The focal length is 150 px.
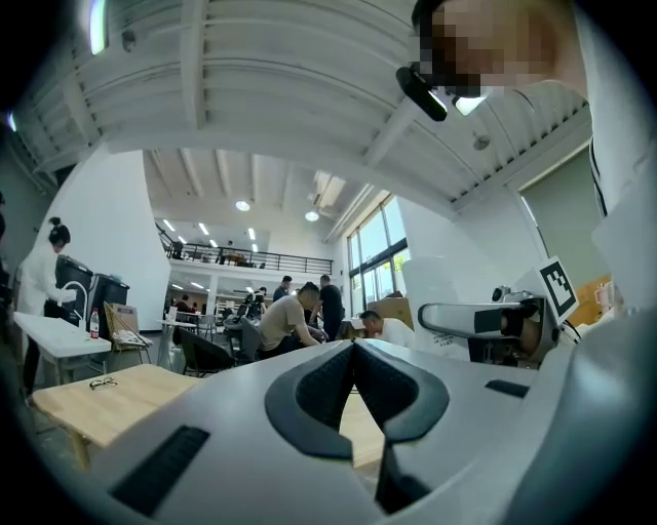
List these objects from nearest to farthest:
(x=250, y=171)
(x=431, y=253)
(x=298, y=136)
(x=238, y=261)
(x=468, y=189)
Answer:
(x=298, y=136) < (x=468, y=189) < (x=431, y=253) < (x=250, y=171) < (x=238, y=261)

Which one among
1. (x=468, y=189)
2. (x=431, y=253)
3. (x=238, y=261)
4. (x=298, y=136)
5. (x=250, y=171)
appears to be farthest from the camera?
(x=238, y=261)

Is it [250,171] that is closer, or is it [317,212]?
[250,171]

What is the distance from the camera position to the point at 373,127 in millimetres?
1305

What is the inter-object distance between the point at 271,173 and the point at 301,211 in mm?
2136

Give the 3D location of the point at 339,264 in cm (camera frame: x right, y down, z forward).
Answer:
(31.3, 7.1, 677.3)

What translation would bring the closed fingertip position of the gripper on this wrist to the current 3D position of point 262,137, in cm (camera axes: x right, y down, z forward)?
(-66.2, -122.3, 104.0)

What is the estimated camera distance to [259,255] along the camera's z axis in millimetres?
6103

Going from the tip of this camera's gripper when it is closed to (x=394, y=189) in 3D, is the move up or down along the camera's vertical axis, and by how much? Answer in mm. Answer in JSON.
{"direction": "up", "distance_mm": 1012}

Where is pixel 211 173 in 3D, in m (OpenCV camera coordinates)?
(-4.531, -3.355, 4.518)

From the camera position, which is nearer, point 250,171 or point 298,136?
point 298,136

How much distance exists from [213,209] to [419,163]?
7.40 metres

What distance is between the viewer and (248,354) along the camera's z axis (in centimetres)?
122.9

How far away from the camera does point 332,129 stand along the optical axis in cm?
133.8

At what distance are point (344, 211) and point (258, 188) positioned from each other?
140.98 inches

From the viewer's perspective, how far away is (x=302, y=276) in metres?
6.14

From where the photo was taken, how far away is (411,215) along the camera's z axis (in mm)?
3406

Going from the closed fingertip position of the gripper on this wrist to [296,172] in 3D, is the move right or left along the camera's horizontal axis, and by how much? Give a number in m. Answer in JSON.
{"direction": "left", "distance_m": 1.246}

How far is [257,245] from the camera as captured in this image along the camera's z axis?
6.97m

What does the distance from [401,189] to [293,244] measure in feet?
17.61

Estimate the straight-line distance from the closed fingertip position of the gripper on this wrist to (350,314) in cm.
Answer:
654.4

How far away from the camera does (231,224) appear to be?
5736mm

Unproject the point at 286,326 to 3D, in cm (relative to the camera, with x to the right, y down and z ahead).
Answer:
(-42.7, 60.8, 137.4)

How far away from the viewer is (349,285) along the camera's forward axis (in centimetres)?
649.0

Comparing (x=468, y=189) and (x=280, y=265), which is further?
(x=280, y=265)

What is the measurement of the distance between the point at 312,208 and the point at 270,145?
5489 mm

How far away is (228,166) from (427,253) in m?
6.81
